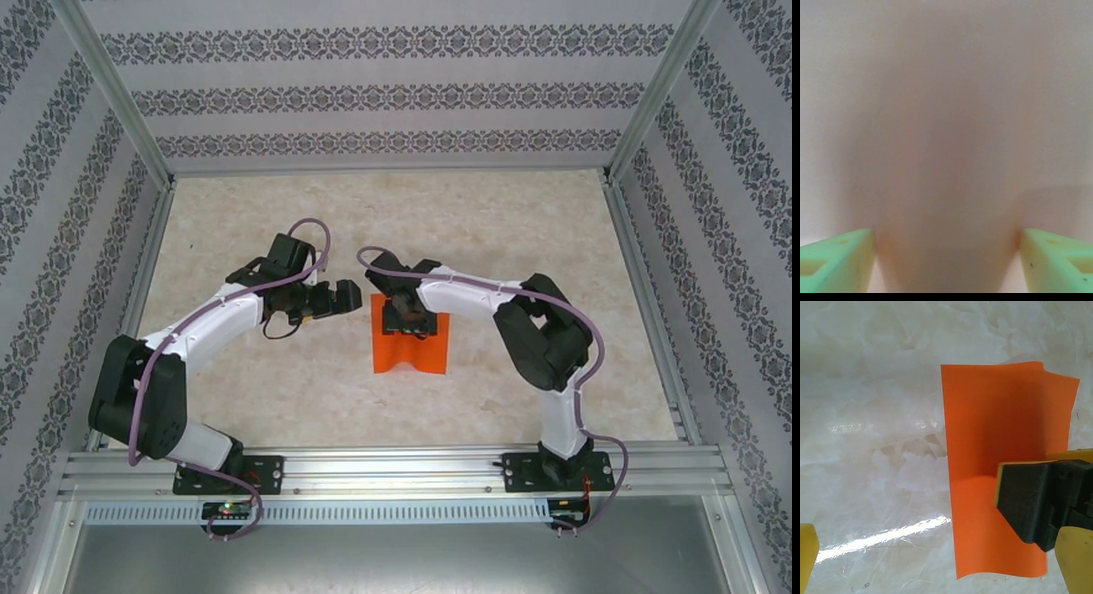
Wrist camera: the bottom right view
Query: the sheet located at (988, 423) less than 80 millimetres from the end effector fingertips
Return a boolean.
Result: False
